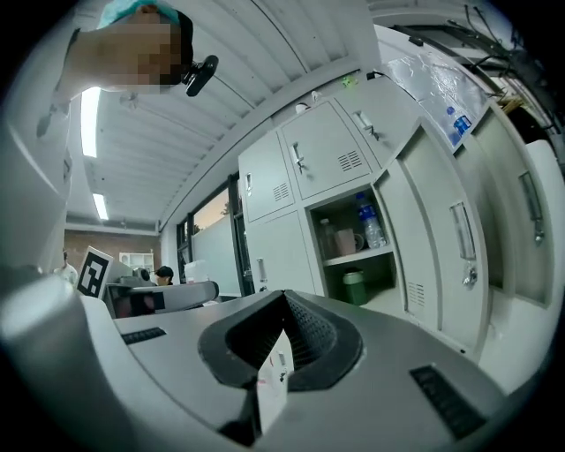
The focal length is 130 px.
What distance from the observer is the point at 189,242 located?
8.398 feet

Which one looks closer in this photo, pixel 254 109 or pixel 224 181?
pixel 254 109

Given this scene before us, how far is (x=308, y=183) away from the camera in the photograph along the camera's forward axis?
19.08 inches

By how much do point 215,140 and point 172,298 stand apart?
2.106 m

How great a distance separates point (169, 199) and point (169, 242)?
1183 mm

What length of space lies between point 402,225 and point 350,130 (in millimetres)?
384

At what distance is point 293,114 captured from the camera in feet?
3.667

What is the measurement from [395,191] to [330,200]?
21.3 centimetres

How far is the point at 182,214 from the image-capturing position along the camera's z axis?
9.000 ft

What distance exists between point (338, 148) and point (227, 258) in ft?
6.303

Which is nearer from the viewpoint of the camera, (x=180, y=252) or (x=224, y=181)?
(x=224, y=181)

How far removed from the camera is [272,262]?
53.5 centimetres

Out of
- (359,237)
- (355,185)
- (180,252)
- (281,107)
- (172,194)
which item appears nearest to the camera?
(355,185)

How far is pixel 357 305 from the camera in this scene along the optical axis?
0.438m

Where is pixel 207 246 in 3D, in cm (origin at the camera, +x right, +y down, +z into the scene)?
(-135.9, 38.9, 220.8)

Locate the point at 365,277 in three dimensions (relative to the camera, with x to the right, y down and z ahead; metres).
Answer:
(0.448, 0.285, 0.630)

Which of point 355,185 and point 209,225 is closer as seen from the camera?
point 355,185

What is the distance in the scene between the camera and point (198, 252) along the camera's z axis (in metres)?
2.408

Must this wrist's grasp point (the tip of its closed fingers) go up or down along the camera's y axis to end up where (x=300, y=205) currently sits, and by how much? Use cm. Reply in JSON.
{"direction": "up", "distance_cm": 12.8}

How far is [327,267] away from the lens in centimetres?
47.9

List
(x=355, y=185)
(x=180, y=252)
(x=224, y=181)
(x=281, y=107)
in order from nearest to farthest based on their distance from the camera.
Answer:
(x=355, y=185), (x=281, y=107), (x=224, y=181), (x=180, y=252)

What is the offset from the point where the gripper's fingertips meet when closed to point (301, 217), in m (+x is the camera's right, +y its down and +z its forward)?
(0.074, -0.081, 0.381)

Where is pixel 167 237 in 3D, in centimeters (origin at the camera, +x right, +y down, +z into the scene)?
(-302.2, 33.1, 283.2)

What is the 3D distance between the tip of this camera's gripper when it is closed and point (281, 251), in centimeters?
41.5

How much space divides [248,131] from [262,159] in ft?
3.620

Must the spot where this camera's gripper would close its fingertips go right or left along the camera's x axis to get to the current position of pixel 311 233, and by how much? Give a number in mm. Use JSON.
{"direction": "right", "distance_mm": 106}

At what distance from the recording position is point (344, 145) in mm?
418
